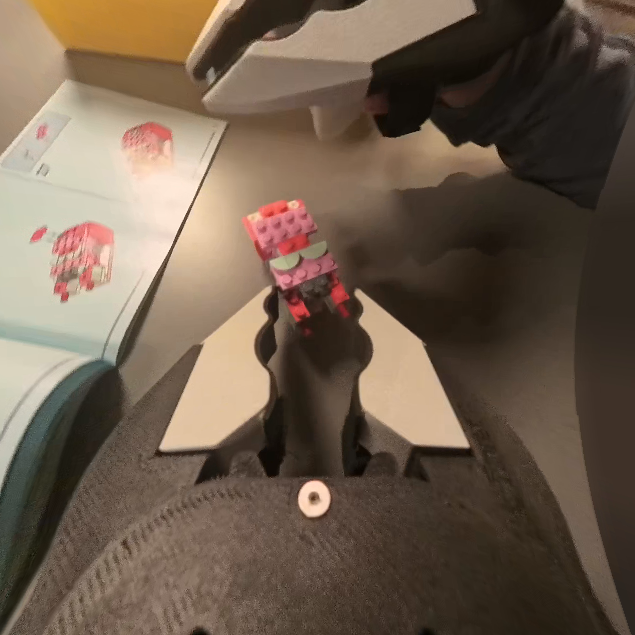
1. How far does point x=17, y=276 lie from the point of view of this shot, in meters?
Depth: 0.148 m.
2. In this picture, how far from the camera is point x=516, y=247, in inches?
The depth is 8.1 in.
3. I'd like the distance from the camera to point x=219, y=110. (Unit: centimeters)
It's roughly 10.7 cm from the lens.
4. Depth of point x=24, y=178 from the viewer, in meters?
The depth is 0.171 m.
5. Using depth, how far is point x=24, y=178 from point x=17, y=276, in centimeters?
That's roughly 7.4 cm.
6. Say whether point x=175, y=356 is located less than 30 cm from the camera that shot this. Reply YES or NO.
YES.
